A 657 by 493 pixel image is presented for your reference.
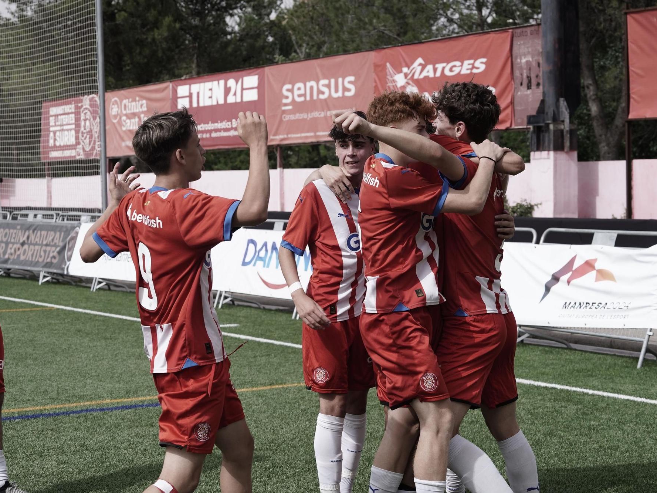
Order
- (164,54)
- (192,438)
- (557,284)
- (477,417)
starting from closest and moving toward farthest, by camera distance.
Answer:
(192,438) → (477,417) → (557,284) → (164,54)

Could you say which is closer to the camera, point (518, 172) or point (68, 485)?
point (518, 172)

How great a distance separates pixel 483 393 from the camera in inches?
145

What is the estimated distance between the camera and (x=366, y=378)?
4185mm

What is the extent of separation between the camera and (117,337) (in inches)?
386

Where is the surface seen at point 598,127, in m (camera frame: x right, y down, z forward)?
(9.75, -4.28, 29.92)

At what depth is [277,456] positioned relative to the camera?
5.25 metres

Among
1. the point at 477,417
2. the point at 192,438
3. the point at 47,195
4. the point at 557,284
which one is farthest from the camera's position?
the point at 47,195

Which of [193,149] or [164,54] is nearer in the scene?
[193,149]

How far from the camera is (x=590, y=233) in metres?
12.4

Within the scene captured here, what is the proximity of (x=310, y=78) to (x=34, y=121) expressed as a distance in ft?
22.7

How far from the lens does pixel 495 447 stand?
5.37m

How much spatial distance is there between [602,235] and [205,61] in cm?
3801

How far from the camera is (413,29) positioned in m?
39.2

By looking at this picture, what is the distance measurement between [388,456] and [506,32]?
1484 cm

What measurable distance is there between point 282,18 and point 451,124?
150 ft

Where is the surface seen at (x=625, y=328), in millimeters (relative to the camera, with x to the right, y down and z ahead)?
(2947, 811, 8228)

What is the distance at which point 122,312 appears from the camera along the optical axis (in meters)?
11.8

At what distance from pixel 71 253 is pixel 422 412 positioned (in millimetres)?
12760

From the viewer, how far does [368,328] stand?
11.4ft

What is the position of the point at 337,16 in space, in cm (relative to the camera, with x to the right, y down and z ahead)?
(45, -1152, 4178)

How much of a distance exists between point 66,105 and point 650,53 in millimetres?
12791

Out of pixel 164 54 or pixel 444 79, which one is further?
pixel 164 54
